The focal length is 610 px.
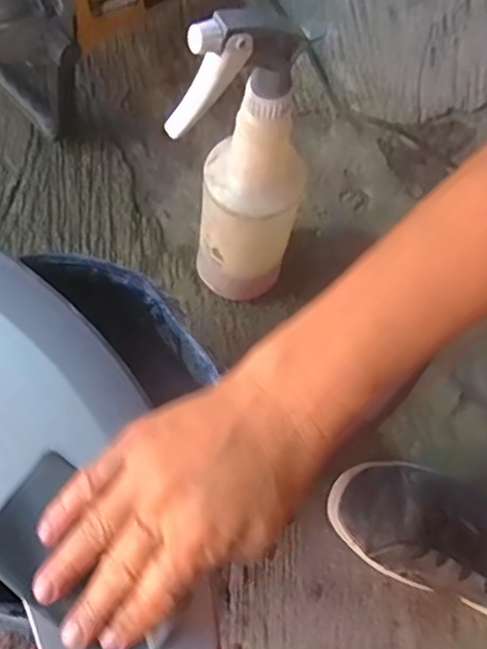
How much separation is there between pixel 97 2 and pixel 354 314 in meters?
0.47

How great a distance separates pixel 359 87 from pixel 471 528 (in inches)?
19.52

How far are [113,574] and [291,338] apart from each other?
149 millimetres

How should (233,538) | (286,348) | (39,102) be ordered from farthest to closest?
(39,102), (286,348), (233,538)

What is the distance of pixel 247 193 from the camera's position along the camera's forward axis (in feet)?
1.61

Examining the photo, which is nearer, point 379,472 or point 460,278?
point 460,278

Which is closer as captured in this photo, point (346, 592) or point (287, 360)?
point (287, 360)

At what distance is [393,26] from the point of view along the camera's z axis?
784 mm

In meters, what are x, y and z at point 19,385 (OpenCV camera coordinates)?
(-0.131, 0.037, 0.336)

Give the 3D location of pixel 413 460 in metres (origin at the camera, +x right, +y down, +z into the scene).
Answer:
(0.163, 0.138, 0.612)

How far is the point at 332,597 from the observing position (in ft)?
1.84

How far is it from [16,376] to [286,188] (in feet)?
0.88

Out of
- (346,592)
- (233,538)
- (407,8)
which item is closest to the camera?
(233,538)

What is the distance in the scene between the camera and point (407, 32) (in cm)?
78.2

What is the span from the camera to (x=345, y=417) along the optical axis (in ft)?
0.99

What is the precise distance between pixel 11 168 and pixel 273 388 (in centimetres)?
50.0

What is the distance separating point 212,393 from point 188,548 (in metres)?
0.08

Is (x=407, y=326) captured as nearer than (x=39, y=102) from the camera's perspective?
Yes

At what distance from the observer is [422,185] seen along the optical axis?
0.71m

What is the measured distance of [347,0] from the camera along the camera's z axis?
2.550 ft

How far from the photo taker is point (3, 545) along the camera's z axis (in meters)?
0.31

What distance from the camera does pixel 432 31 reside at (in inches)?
30.95

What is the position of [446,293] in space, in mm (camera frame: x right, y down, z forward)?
(92, -12, 298)
